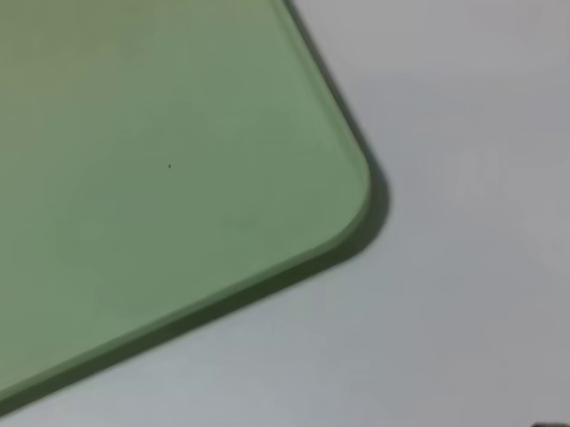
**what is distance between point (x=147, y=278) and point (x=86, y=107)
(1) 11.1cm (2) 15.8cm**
(1)

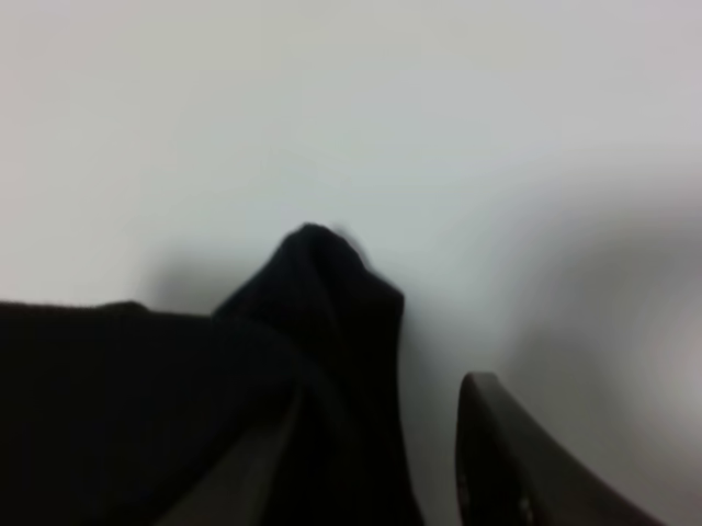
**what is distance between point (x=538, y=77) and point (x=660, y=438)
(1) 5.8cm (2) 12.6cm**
(2)

